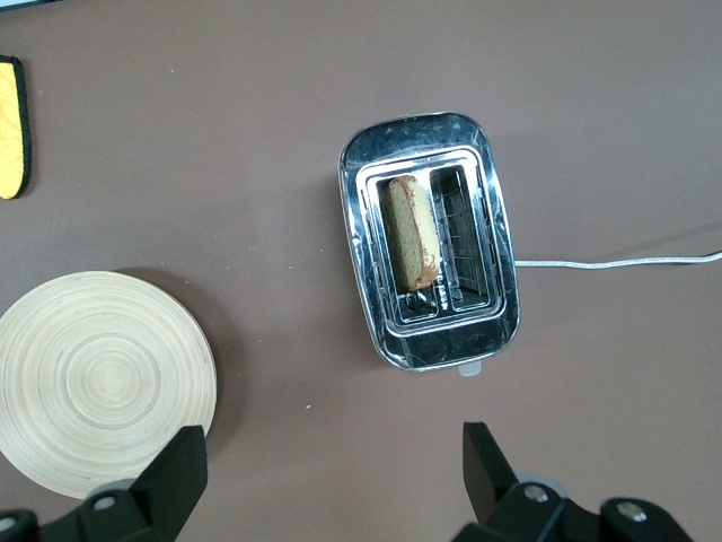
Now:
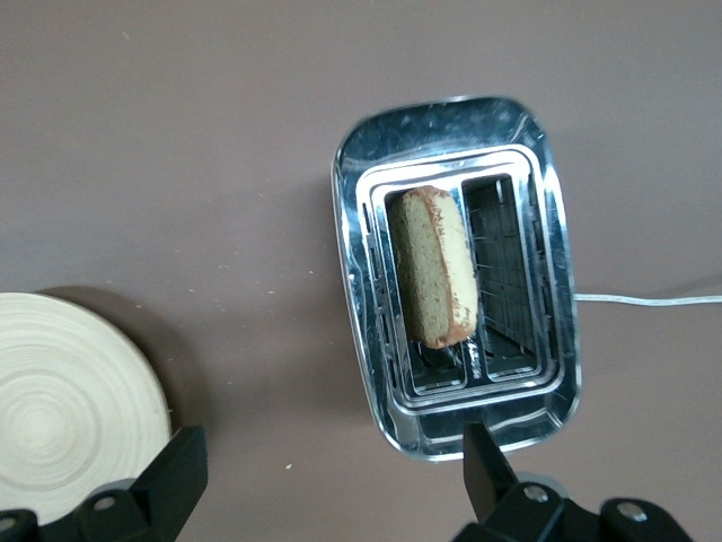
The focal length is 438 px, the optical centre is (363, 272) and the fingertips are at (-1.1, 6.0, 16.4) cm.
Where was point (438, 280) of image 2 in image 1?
[413, 238]
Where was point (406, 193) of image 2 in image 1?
[391, 181]
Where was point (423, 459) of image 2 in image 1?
[411, 369]
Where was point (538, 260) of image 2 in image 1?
[485, 225]
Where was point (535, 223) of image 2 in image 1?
[482, 199]
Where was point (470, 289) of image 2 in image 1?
[434, 242]
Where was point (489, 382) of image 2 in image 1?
[454, 312]
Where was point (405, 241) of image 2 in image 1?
[392, 216]
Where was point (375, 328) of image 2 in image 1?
[372, 276]
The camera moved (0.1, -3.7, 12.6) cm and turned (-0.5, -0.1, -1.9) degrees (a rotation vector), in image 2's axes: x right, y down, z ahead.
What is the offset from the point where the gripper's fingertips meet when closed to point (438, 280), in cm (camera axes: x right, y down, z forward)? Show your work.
Match in image 1: (413, 238)
Lens distortion: small
Without the rotation = (413, 238) rotated by (0.5, 0.1, 1.9) degrees = (415, 236)
Disparity in y = 236 - 280 = -44 px
Pixels from centre = 236 - 272 = -36 px
Depth = (focal length × move down - pixels from centre × move ahead) / disparity = (438 × (-3.7) - (-36) × 12.6) / (-44) = (-1620.6 - (-453.6)) / (-44) = -1167 / (-44) = 26.5 cm
Right of the camera = (x - centre x) × depth / focal length = (438 - 363) × 26.5 / 438 = 4.5 cm
Down from the camera = (y - centre y) × depth / focal length = (280 - 272) × 26.5 / 438 = 0.5 cm
From the fingertips = (right, down, depth) - fingertips = (4.5, 0.5, 26.5) - (-1.1, 6.0, 16.4) = (5.6, -5.5, 10.1) cm
Between the fingers? no
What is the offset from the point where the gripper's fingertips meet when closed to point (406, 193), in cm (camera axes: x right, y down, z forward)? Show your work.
Match in image 1: (391, 181)
Lens distortion: small
Without the rotation = (391, 181) rotated by (0.5, 0.1, 1.9) degrees = (395, 178)
Disparity in y = 178 - 193 = -15 px
Pixels from centre = 178 - 272 = -94 px
Depth = (focal length × move down - pixels from centre × move ahead) / disparity = (438 × (-3.7) - (-94) × 12.6) / (-15) = (-1620.6 - (-1184.4)) / (-15) = -436.2 / (-15) = 29.1 cm
Right of the camera = (x - centre x) × depth / focal length = (406 - 363) × 29.1 / 438 = 2.9 cm
Down from the camera = (y - centre y) × depth / focal length = (193 - 272) × 29.1 / 438 = -5.2 cm
From the fingertips = (right, down, depth) - fingertips = (2.9, -5.2, 29.1) - (-1.1, 6.0, 16.4) = (4.0, -11.2, 12.7) cm
Between the fingers? no
